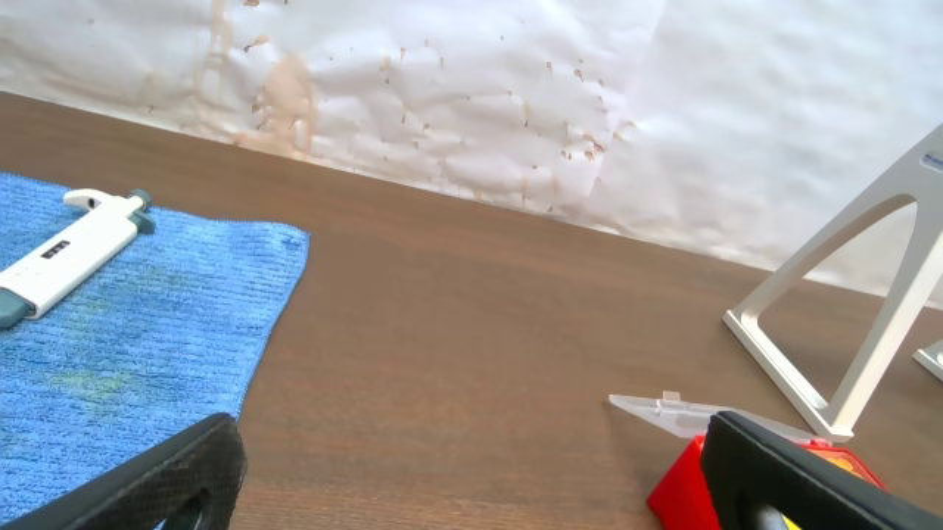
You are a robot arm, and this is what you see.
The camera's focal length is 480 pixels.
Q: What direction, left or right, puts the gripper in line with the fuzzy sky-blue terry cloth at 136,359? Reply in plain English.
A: The fuzzy sky-blue terry cloth at 136,359? left.
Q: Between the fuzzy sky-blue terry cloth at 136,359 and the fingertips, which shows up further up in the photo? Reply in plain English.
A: The fuzzy sky-blue terry cloth at 136,359 is further up in the photo.
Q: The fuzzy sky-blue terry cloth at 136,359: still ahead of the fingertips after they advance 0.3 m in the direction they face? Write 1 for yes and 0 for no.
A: 0
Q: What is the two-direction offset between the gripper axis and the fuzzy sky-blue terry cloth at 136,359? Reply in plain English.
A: It's 0.202 m left and 0.100 m down.
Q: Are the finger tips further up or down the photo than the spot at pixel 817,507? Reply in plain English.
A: The finger tips are further up in the photo.
